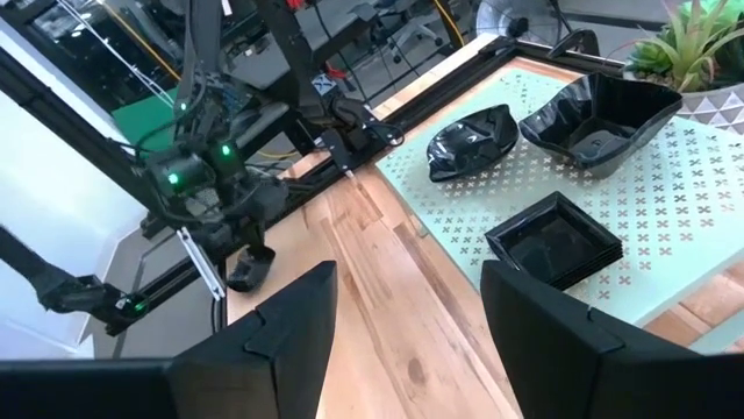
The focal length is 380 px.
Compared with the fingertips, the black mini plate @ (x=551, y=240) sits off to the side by 107 mm right.
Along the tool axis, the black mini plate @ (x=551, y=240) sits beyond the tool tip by 138 mm.
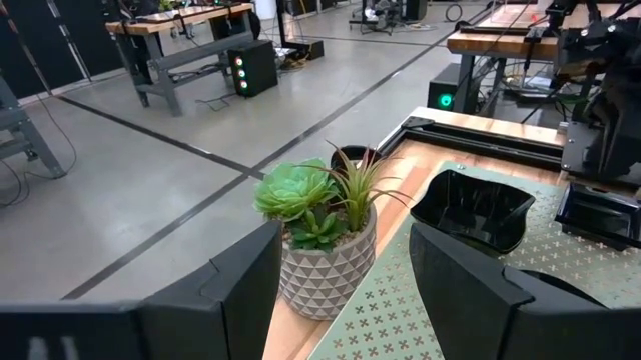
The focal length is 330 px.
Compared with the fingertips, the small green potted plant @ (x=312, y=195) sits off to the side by 21 mm left.
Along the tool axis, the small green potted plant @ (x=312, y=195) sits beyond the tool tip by 223 mm.
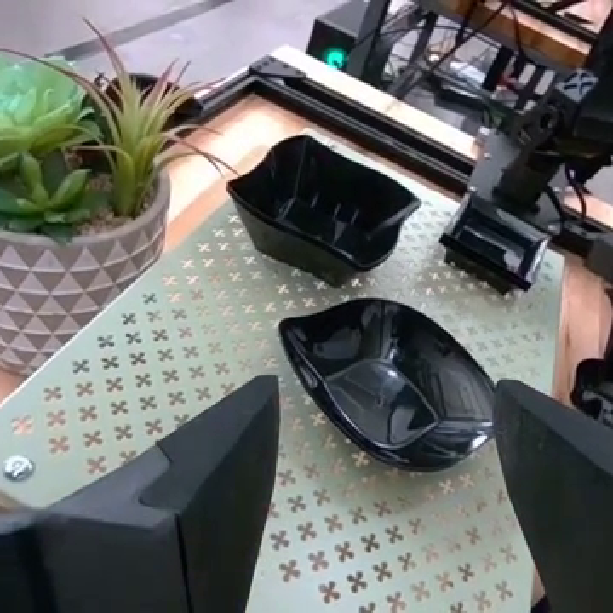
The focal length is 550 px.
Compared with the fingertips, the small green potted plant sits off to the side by 166 mm left.
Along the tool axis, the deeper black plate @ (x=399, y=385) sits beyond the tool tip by 119 mm.
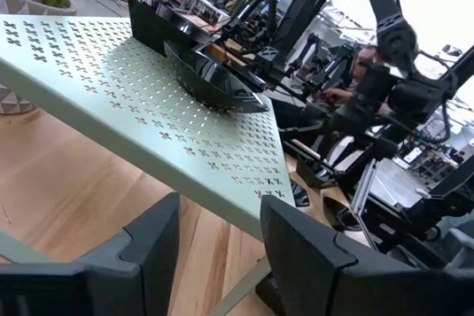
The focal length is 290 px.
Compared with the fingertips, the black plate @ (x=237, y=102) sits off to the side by 18 mm right.
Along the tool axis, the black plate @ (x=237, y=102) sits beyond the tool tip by 130 mm.
